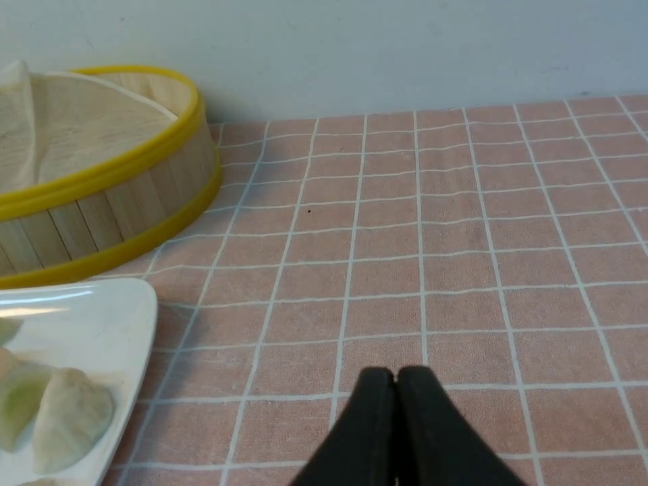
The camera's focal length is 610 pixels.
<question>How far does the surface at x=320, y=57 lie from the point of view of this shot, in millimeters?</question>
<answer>585 mm.</answer>
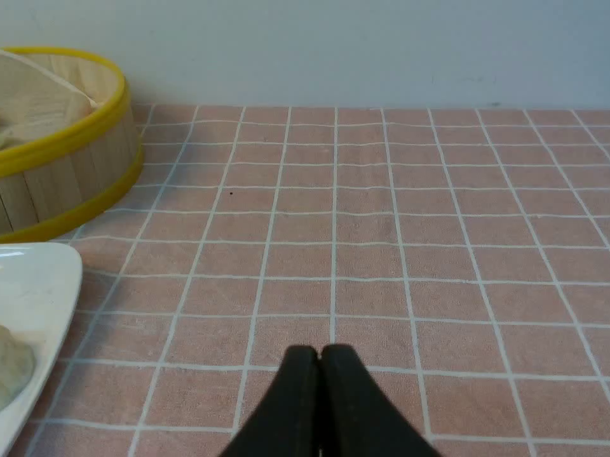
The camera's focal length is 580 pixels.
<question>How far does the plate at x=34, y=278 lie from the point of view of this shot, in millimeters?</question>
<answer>367 mm.</answer>
